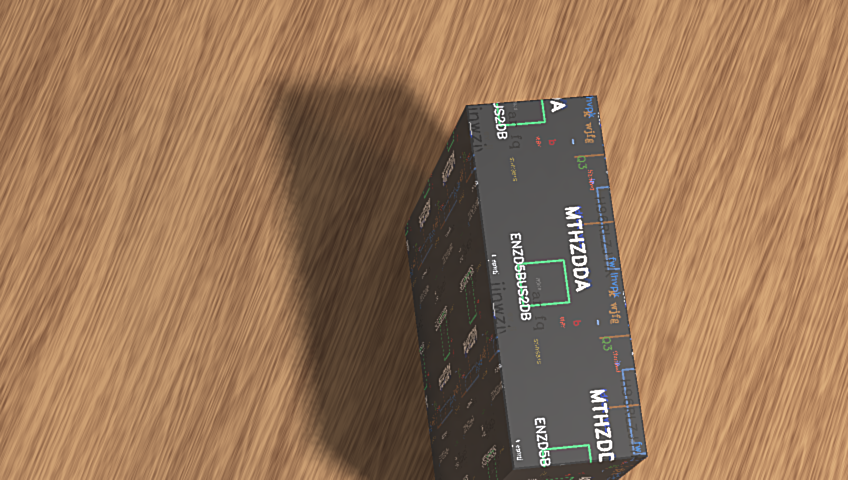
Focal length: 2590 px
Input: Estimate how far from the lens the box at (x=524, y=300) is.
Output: Roughly 1.13 metres.
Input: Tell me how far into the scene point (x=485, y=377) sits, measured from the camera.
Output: Roughly 1.16 metres.
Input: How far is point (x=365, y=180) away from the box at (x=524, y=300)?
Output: Roughly 0.25 metres.
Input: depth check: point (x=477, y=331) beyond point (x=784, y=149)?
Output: Nope.
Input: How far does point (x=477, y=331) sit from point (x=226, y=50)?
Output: Roughly 0.28 metres.
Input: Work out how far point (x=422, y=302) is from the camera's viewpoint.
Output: Roughly 1.32 metres.
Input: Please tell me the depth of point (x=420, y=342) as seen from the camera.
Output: Roughly 1.33 metres.
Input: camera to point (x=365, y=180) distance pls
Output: Roughly 1.36 metres.
